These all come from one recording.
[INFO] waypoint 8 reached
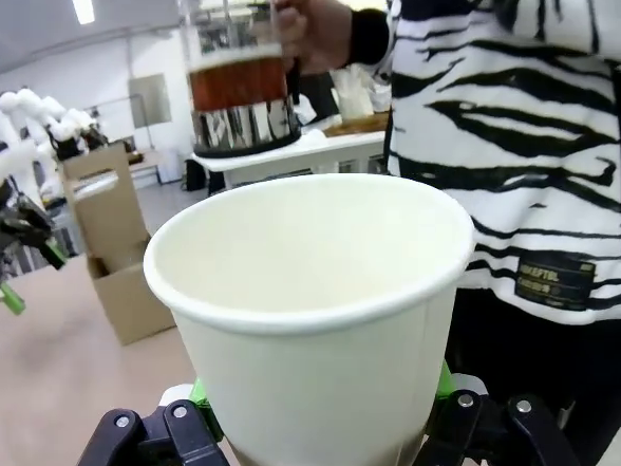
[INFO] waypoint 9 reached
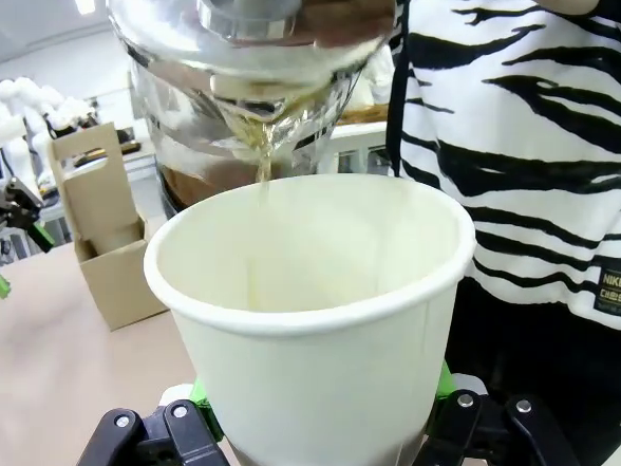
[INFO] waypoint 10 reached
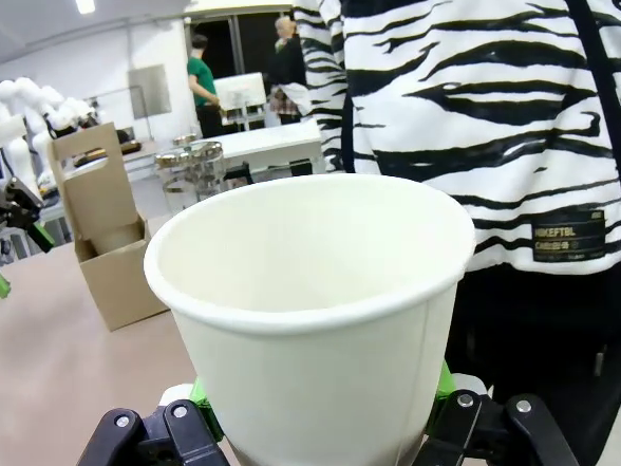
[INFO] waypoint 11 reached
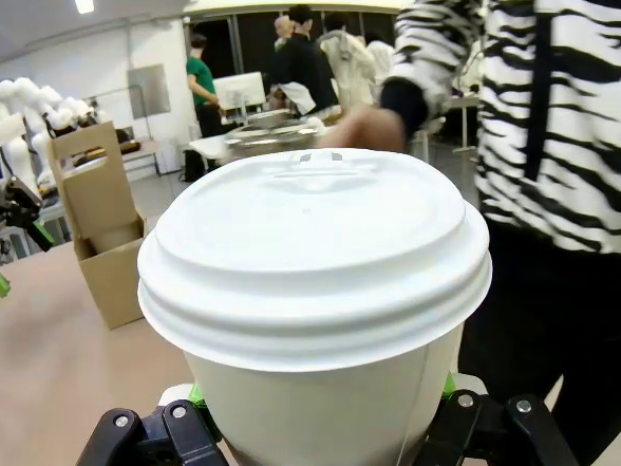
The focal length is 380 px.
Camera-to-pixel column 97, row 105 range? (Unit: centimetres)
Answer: 533.0 cm
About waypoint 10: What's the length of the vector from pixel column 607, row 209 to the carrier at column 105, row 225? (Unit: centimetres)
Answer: 53.0 cm
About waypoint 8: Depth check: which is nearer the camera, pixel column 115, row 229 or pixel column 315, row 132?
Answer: pixel column 115, row 229
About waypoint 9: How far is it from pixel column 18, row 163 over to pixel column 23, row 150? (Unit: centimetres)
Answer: 7.3 cm
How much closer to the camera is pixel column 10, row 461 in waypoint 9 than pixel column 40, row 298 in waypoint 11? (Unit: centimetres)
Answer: 27.0 cm
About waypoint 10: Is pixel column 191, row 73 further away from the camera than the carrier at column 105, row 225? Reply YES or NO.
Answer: YES
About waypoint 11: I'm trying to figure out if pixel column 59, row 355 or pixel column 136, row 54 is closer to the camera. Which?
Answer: pixel column 59, row 355
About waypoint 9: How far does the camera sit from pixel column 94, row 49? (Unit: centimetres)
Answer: 507.1 cm
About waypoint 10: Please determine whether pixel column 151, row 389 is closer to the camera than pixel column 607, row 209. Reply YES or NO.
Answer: NO
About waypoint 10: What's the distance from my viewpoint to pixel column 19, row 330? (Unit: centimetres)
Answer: 40.5 cm
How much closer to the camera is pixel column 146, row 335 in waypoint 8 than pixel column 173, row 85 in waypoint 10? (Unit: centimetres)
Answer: 545.9 cm
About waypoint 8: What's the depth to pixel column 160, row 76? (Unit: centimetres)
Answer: 576.3 cm
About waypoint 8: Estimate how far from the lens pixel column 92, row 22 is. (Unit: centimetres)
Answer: 405.2 cm
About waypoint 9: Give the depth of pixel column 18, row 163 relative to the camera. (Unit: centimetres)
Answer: 154.9 cm
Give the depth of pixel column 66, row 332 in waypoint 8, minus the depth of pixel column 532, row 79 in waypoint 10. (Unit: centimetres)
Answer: 23.6 cm
